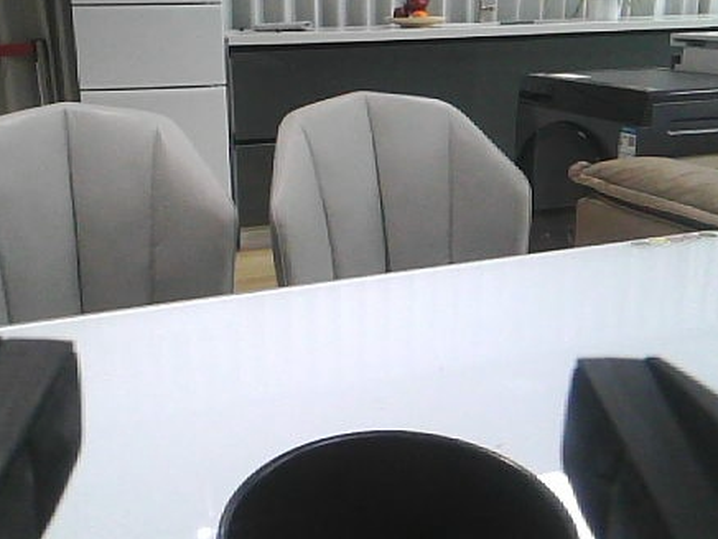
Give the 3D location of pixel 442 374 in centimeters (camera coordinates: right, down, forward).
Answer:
(7.4, 9.4, 73.8)

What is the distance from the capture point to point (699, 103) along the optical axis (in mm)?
2095

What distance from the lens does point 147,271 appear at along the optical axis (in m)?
1.327

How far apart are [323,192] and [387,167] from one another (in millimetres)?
143

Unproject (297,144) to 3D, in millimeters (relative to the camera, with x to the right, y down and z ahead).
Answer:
(-105, -214, 1364)

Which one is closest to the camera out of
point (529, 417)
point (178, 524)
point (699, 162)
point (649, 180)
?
point (178, 524)

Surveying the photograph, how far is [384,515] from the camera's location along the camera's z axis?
474 millimetres

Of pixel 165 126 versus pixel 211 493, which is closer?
pixel 211 493

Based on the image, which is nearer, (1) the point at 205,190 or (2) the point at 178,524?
(2) the point at 178,524

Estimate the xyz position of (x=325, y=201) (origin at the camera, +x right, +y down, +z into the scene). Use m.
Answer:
(-0.058, -0.117, 1.392)

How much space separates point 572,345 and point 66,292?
2.799 feet

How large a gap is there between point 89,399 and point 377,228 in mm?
839

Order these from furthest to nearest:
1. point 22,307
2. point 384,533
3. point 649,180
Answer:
point 649,180 → point 22,307 → point 384,533

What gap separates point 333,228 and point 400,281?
0.460 meters

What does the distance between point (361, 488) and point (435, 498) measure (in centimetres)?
4.1

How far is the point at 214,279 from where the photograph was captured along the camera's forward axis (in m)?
1.297

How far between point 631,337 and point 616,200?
114.8cm

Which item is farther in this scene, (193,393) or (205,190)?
(205,190)

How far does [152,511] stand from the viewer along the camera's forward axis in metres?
0.543

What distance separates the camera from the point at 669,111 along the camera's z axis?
2.075 meters

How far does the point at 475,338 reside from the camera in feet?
2.654

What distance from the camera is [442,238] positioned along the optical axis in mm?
1473

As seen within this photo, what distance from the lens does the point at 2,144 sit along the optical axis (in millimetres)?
1242
